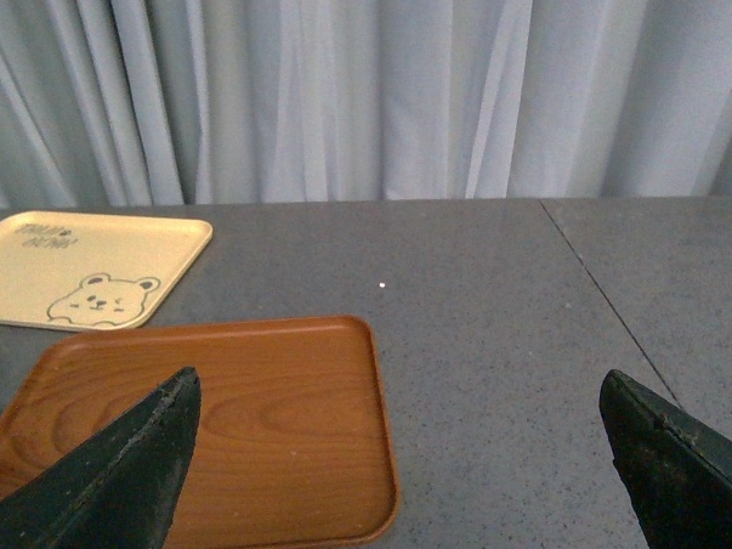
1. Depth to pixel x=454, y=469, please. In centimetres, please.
34.9 centimetres
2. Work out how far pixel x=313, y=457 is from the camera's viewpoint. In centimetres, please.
35.6 centimetres
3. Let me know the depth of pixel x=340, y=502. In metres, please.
0.327 metres
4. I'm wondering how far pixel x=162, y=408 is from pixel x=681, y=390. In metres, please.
0.455 metres
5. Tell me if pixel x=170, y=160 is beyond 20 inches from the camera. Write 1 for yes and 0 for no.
1
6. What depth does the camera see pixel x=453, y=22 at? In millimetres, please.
560 millimetres
